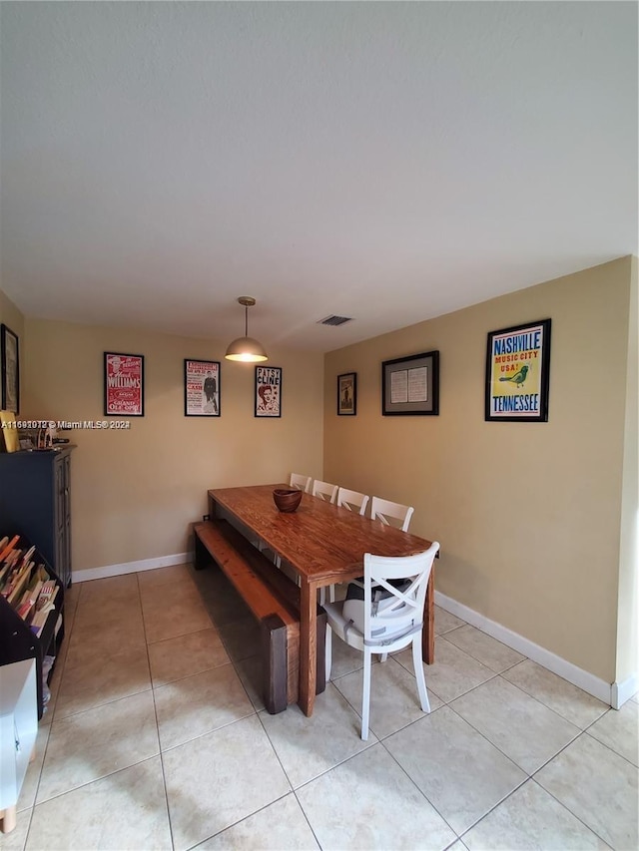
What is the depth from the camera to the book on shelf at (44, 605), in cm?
199.3
